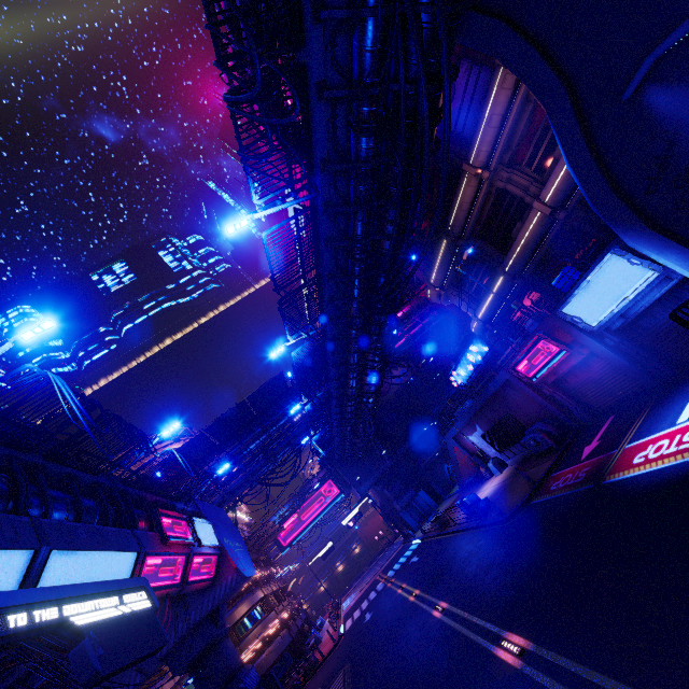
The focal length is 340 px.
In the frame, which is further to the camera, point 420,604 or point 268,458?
point 268,458

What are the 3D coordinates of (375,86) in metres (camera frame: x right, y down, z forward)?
(0.73, -6.16, 8.23)

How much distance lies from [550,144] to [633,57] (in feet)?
35.0

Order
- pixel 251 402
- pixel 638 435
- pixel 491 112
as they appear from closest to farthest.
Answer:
pixel 638 435
pixel 491 112
pixel 251 402

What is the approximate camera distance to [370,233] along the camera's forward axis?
13.3 m

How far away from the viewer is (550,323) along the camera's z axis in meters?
15.5

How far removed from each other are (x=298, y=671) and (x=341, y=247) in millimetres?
38276

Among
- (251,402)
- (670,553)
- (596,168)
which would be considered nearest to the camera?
(670,553)

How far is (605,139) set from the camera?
9039 millimetres

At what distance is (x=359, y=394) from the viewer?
27.2m

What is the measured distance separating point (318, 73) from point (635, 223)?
9.25 metres

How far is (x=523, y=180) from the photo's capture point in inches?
738

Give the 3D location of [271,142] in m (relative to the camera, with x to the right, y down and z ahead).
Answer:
(-1.57, -4.35, 7.43)

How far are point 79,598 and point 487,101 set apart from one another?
912 inches

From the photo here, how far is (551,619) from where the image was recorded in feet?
27.1

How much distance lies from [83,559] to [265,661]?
1195 inches

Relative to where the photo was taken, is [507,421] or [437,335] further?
[437,335]

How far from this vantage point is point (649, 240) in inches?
368

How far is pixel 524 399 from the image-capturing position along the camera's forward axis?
20.4m

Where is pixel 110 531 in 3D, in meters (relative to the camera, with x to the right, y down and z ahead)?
(-8.06, 6.43, 11.86)

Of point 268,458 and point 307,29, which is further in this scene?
point 268,458

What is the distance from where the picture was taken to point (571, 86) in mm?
8906

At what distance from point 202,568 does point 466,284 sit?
25.6 m
